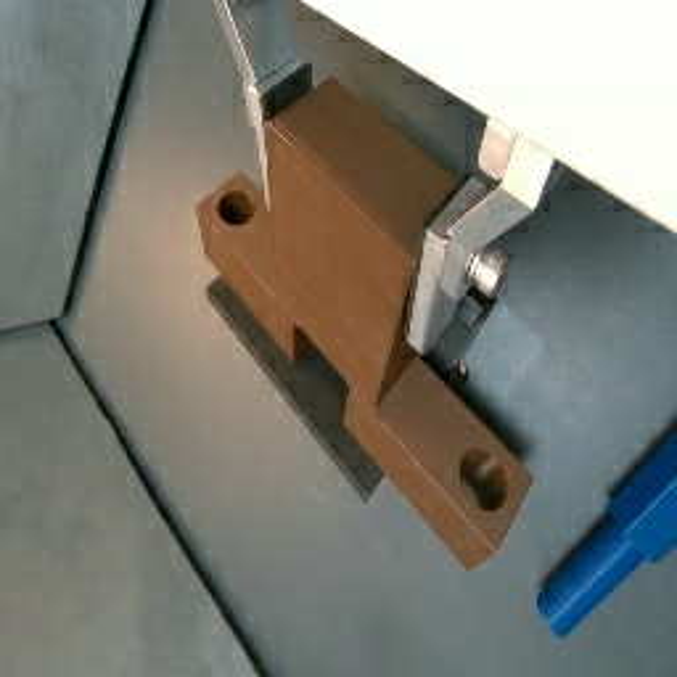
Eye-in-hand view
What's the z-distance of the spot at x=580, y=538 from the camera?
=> 18.1 centimeters
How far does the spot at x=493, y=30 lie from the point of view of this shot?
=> 6.9 centimeters
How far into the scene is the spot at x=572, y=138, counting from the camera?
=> 6.8 centimeters
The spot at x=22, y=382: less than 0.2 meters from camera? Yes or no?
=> No
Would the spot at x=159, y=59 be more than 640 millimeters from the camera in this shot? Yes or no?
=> No
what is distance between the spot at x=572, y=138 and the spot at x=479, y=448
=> 11.9 centimeters
